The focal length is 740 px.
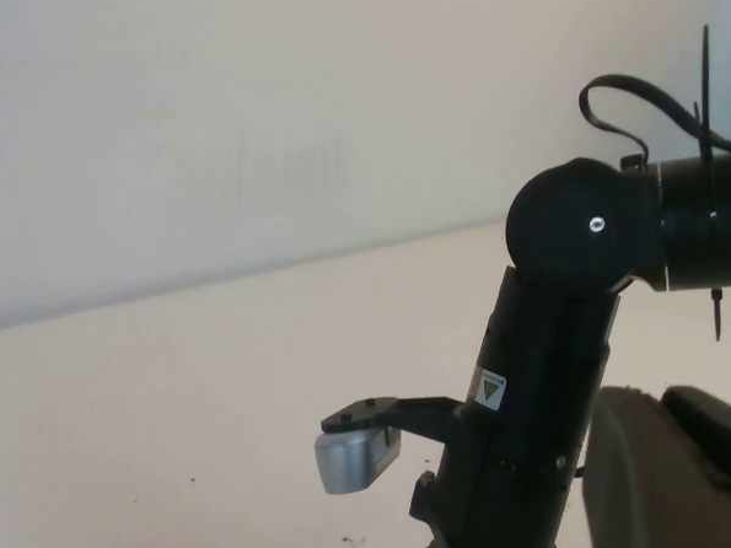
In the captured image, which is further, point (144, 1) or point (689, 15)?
point (689, 15)

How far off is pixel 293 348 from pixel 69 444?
0.681ft

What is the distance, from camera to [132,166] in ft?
2.263

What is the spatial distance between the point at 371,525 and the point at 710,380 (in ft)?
1.092

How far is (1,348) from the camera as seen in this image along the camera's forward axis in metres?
0.692

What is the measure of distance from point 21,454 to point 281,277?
32.8 cm

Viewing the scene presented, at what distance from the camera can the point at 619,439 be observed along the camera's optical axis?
0.306ft

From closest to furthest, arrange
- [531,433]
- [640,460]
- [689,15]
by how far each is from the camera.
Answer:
[640,460], [531,433], [689,15]

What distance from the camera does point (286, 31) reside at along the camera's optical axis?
691 millimetres

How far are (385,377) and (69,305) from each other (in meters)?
0.327

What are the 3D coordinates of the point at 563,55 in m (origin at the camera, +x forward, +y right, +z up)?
(0.879, 0.232, 0.256)

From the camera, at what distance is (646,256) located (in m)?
0.299

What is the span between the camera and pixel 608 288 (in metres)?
0.305

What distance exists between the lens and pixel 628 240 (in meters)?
0.299

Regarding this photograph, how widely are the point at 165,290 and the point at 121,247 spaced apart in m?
0.070

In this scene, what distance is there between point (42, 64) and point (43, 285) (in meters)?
0.213

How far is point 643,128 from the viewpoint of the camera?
3.273 feet

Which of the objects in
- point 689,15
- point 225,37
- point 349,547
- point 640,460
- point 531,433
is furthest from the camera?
point 689,15

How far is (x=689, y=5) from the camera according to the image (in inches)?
36.50

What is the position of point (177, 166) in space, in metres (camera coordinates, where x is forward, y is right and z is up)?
(0.708, -0.178, 0.102)

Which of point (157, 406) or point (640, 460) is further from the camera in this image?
point (157, 406)

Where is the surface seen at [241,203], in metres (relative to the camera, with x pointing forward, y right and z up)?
(0.760, -0.127, 0.072)

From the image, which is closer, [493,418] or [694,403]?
[694,403]
